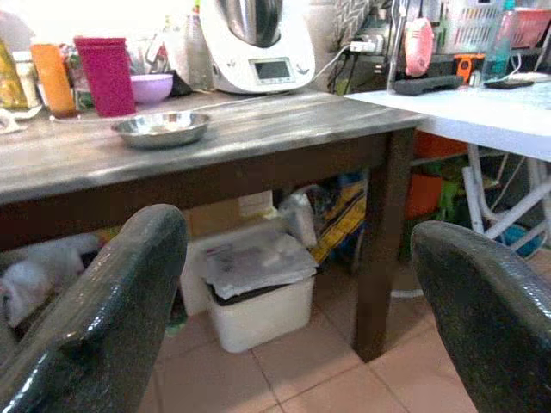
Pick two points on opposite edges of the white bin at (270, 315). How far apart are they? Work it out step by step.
Actual size: about 29.4 cm
Opposite edges: (215, 325), (310, 308)
Size in pixels = sqrt((310 - 215)^2 + (325 - 308)^2) = 97 px
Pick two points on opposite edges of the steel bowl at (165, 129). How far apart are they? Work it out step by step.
Actual size: about 12.9 cm
Opposite edges: (119, 135), (207, 125)
Size in pixels = sqrt((207 - 119)^2 + (135 - 125)^2) = 89 px
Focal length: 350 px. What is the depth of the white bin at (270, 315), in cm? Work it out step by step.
Distance = focal length * actual size / size in pixels = 350 * 29.4 / 97 = 106.1 cm
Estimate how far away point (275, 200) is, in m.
1.252
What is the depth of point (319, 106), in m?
0.794
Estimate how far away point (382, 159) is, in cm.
69.3
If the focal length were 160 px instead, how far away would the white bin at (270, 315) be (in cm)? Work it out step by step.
Distance = focal length * actual size / size in pixels = 160 * 29.4 / 97 = 48.5 cm
